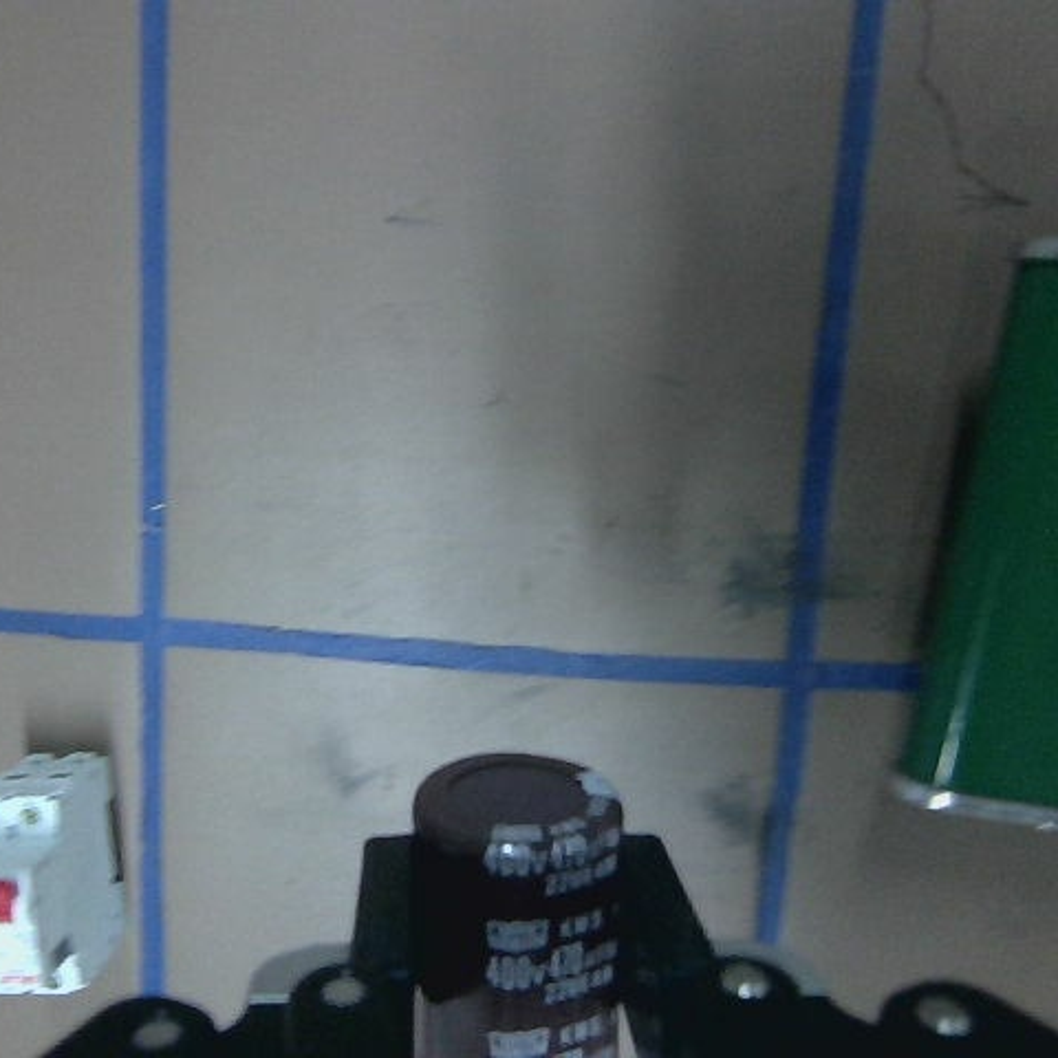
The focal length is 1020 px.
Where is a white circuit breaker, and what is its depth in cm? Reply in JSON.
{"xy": [25, 909], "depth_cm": 33.9}
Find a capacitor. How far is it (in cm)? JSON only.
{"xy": [516, 887], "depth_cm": 13.6}
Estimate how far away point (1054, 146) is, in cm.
33.1
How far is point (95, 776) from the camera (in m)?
0.390
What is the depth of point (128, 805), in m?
0.404
